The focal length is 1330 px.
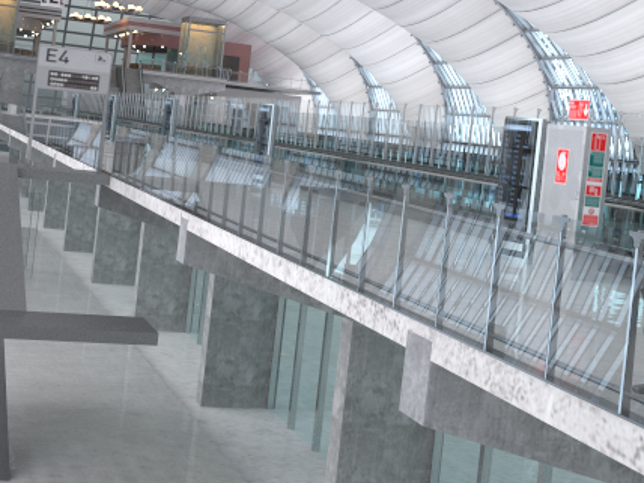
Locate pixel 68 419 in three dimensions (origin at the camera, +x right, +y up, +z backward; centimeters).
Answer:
(-513, -358, -2793)

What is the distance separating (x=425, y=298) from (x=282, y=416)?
1985cm

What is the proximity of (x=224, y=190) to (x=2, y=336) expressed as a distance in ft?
17.4

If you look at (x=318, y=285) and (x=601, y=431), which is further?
(x=318, y=285)

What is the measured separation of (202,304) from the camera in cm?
3872

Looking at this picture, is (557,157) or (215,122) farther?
(215,122)

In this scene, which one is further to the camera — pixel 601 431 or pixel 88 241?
pixel 88 241

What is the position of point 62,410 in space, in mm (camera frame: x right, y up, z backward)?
(-5396, -3486, -28680)

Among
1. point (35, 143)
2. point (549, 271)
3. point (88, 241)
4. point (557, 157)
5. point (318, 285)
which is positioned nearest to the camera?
point (549, 271)

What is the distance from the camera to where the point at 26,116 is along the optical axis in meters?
50.6

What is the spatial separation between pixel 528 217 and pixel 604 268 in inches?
43.8

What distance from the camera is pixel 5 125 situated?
61710 millimetres

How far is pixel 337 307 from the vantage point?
12828 millimetres

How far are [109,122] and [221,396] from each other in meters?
26.1

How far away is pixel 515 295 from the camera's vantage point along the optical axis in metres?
9.07

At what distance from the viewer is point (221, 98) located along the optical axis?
4760 centimetres

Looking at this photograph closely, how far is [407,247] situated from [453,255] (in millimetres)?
1017

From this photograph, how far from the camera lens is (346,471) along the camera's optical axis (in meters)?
21.2

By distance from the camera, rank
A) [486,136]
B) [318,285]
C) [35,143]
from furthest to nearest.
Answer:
[35,143]
[486,136]
[318,285]

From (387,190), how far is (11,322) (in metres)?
11.2

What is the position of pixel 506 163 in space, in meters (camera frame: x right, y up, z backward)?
(2.43, 1.03, -17.49)

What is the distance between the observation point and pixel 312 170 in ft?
45.8

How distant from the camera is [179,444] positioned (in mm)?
26681
